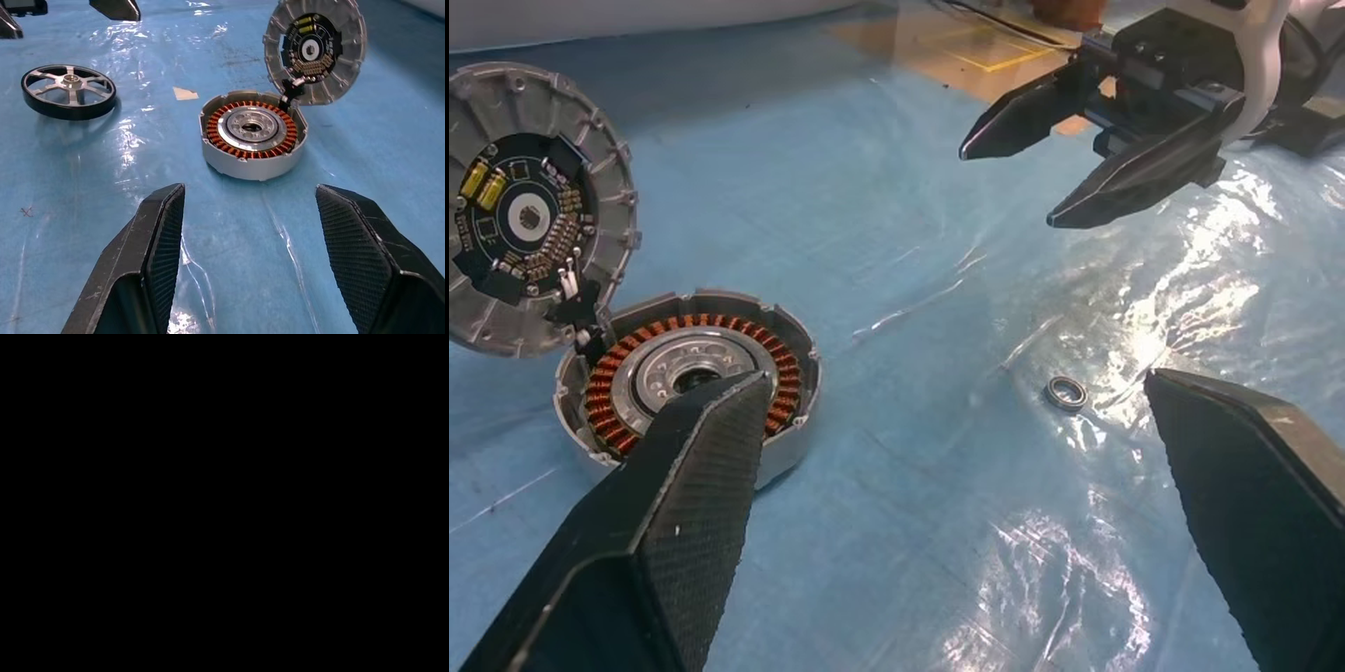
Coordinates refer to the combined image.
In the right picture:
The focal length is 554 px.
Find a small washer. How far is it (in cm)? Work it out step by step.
Pixel: (1064, 390)
Opposite edges: (1047, 382), (1083, 405)
Size in the image = √((1083 − 1047)² + (405 − 382)²) = 43 px
Physical size ≈ 2.0 cm
Distance = focal length × physical size / size in the image = 554 × 2.0 / 43 = 25.8 cm
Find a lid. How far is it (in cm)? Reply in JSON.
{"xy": [534, 202], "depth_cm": 17.7}
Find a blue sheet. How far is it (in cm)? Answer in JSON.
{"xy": [912, 212], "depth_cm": 38.7}
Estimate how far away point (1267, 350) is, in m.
0.328
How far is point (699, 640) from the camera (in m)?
0.071
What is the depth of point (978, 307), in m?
0.316
